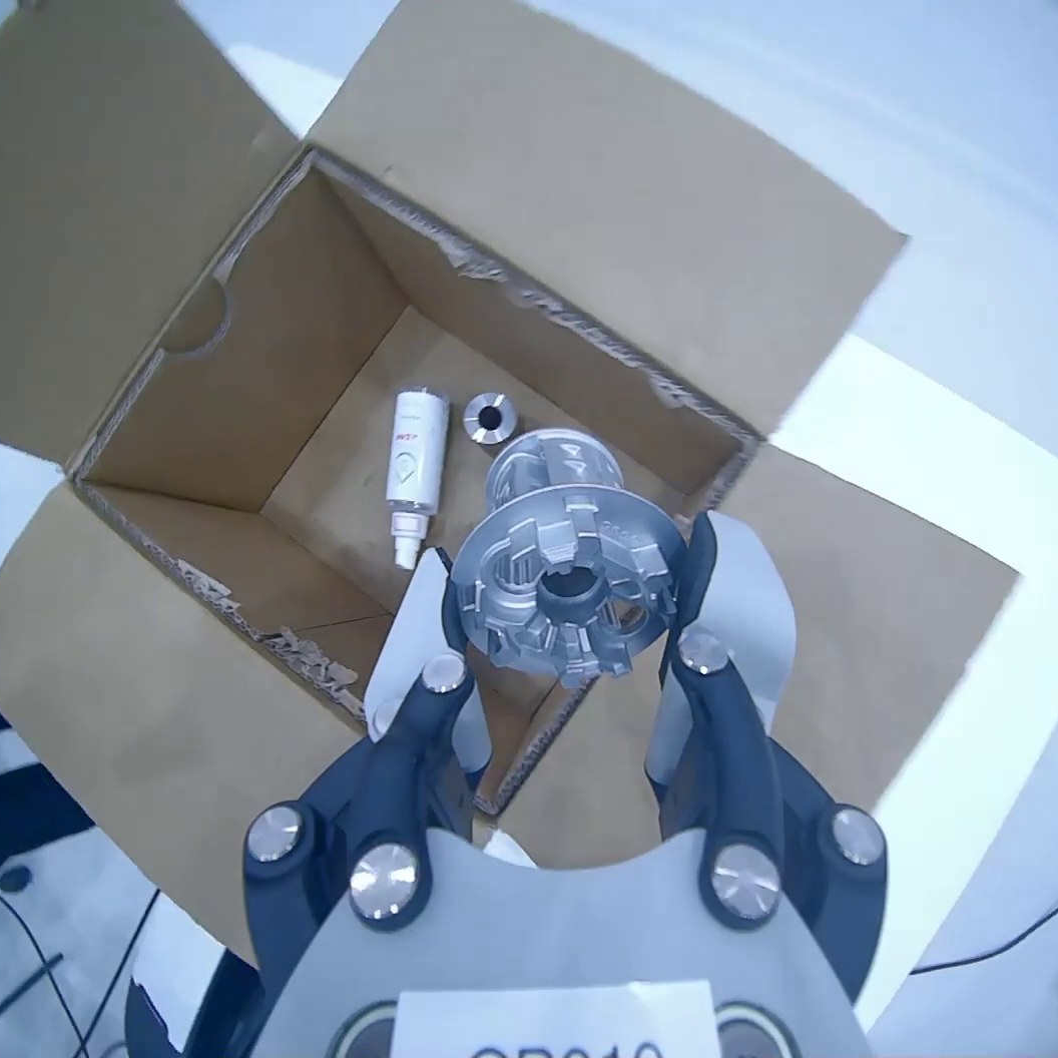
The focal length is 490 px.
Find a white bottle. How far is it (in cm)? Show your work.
Pixel: (419, 454)
Opposite edges: (404, 569), (424, 389)
Apparent size = √((424 - 404)² + (569 - 389)²) = 181 px
Actual size ≈ 13.8 cm
Distance from the camera = focal length × actual size / apparent size = 490 × 13.8 / 181 = 37.4 cm
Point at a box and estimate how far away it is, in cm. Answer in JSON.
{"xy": [523, 169], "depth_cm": 26.5}
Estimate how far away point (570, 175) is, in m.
0.26
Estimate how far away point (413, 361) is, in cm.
41.4
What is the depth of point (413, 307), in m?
0.41
